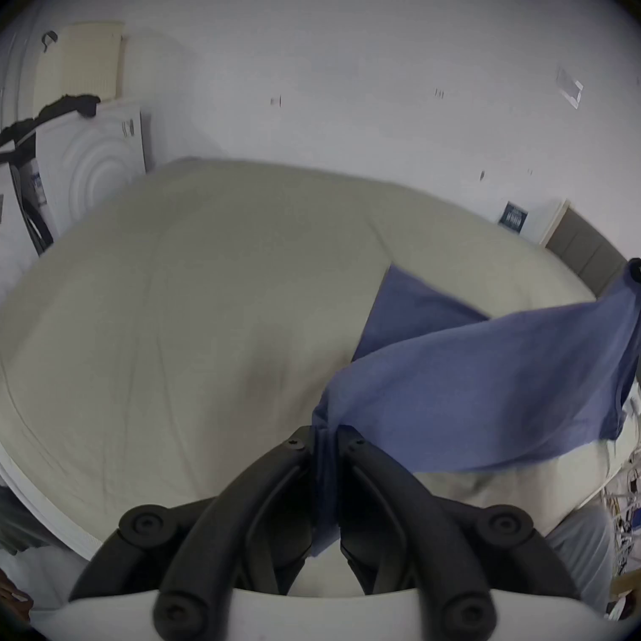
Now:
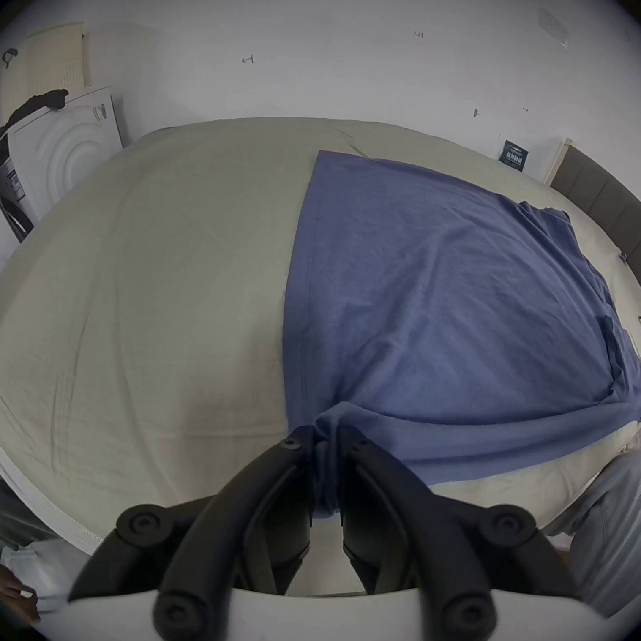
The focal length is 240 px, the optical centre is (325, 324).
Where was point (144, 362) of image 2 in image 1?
[200, 449]
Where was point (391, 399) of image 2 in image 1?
hidden
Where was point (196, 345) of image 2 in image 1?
[243, 441]
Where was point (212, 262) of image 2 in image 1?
[251, 368]
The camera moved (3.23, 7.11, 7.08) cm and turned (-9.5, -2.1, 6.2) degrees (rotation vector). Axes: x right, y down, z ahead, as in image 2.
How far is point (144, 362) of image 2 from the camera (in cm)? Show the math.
Same point in image 1: (200, 449)
Lens distortion: too large to triangulate
Estimated depth: about 14.5 cm
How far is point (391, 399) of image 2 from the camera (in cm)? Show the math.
Same point in image 1: hidden, so can't triangulate
Estimated depth: about 15.0 cm
